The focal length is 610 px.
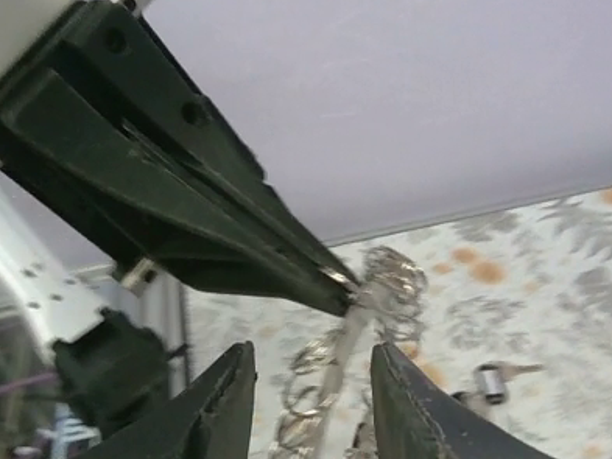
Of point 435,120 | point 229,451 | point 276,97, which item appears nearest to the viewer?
point 229,451

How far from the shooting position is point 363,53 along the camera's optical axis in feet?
2.401

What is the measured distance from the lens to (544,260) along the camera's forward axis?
2.377ft

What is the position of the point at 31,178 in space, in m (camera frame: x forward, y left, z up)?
(0.202, 0.089, 0.017)

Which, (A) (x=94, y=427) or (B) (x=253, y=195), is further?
(A) (x=94, y=427)

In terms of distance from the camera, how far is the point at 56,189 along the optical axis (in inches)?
8.18

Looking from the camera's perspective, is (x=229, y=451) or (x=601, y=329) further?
(x=601, y=329)

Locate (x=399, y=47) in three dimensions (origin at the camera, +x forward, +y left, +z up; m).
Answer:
(0.736, -0.110, 0.214)

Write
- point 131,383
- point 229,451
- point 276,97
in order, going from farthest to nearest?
point 276,97
point 131,383
point 229,451

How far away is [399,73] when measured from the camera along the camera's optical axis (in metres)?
0.754

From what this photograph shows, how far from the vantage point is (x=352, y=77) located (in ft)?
2.447

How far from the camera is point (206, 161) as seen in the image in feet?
0.671

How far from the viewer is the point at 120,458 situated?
0.254 ft

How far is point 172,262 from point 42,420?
475mm

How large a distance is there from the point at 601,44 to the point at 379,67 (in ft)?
0.955

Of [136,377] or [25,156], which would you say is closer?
[25,156]

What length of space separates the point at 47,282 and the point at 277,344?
25.9cm

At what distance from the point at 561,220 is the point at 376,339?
656 millimetres

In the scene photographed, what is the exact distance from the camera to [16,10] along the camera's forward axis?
19.1 centimetres

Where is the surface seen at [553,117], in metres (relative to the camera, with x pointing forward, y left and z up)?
(0.828, -0.334, 0.150)

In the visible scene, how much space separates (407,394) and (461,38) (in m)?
0.706

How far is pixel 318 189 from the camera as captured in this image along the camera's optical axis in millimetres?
827

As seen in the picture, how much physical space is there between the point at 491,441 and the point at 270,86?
683mm
